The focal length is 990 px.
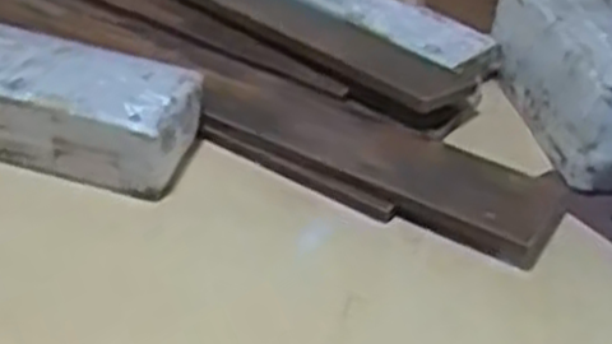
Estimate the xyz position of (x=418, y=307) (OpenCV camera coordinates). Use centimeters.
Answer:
(7.5, 9.1, 67.5)

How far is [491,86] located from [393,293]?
0.990 ft

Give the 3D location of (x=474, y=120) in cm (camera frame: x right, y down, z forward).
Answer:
(14.6, -4.5, 88.0)

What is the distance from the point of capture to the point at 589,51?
790 millimetres

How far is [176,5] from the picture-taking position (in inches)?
35.68

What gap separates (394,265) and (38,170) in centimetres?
27.4

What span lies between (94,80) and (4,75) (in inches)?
2.66

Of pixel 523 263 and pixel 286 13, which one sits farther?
pixel 286 13

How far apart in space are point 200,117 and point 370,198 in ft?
0.505

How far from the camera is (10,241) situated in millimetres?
678

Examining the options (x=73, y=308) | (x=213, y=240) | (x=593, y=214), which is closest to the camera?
(x=73, y=308)

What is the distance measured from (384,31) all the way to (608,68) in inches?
8.43

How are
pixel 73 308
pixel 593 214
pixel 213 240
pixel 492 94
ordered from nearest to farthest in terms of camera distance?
pixel 73 308 → pixel 213 240 → pixel 593 214 → pixel 492 94

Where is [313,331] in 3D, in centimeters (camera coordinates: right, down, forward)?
(0.4, 10.1, 63.0)

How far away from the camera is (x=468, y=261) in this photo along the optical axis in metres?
0.721

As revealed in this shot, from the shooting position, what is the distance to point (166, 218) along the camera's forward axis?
2.333 feet

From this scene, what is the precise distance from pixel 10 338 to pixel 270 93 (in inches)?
13.15

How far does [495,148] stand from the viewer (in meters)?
0.871

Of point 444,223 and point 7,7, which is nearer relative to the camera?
point 444,223

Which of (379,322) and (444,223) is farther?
(444,223)

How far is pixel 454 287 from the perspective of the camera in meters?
0.697

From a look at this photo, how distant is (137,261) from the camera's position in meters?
0.657

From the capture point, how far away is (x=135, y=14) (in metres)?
0.894
